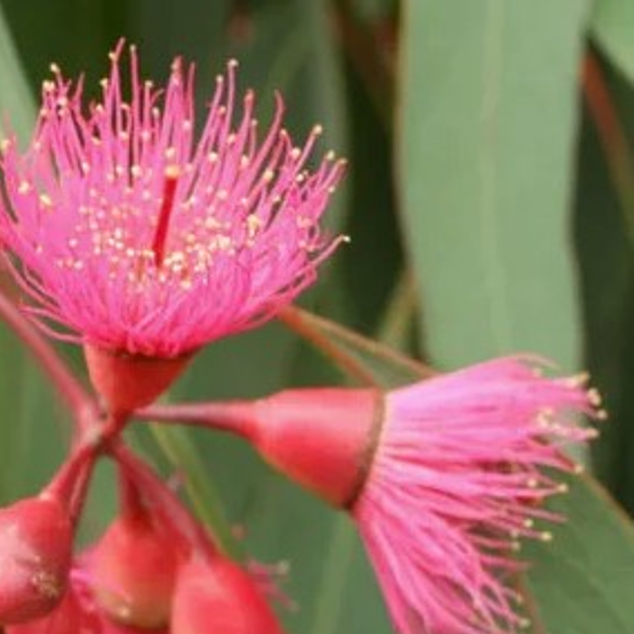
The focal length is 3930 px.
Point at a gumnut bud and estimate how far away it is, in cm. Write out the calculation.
Pixel: (315, 436)
Endpoints: (226, 416), (373, 452)
Size in the image = √((373 − 226)² + (452 − 416)²) = 151 px
Real size ≈ 1.2 cm
Depth = focal length × real size ÷ size in the image = 3930 × 1.2 ÷ 151 = 31.2 cm
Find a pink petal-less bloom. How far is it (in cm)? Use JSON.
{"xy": [161, 213], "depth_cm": 28.9}
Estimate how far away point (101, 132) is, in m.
0.295
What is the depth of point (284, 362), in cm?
38.7
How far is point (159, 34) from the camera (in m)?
0.400
